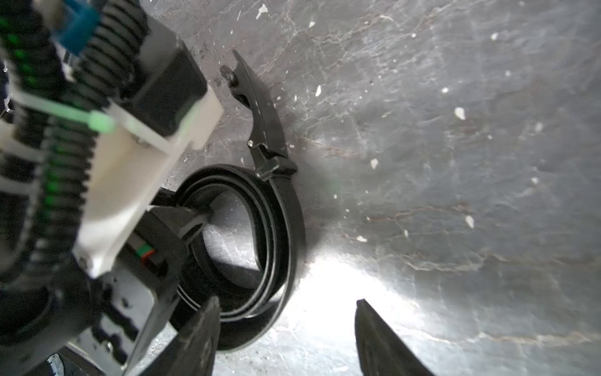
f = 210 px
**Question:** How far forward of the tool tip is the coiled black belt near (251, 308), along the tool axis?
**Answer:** Approx. 3.0 centimetres.

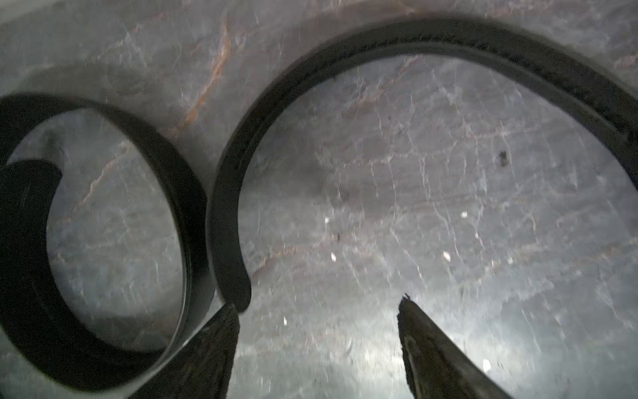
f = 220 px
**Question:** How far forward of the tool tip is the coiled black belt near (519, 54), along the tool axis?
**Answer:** Approx. 7.8 centimetres.

